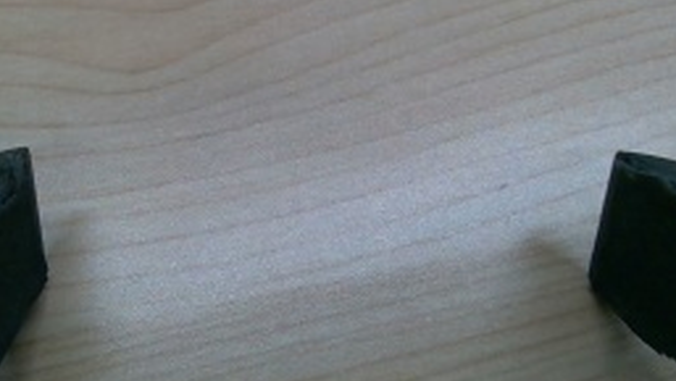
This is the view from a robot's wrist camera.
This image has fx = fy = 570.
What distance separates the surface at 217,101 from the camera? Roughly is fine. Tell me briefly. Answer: Its depth is about 108 millimetres.
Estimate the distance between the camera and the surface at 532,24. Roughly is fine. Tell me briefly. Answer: It's about 123 millimetres away.
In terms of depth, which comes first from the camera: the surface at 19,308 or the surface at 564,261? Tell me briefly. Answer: Closer: the surface at 19,308
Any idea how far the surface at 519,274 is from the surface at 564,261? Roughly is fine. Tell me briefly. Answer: That's roughly 8 millimetres.
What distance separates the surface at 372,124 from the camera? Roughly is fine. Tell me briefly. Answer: The surface at 372,124 sits about 110 millimetres away.
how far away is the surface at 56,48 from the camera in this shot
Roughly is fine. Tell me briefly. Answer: The camera is 108 millimetres from the surface at 56,48.
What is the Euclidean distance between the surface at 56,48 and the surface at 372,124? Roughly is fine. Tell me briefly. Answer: Approximately 65 millimetres.
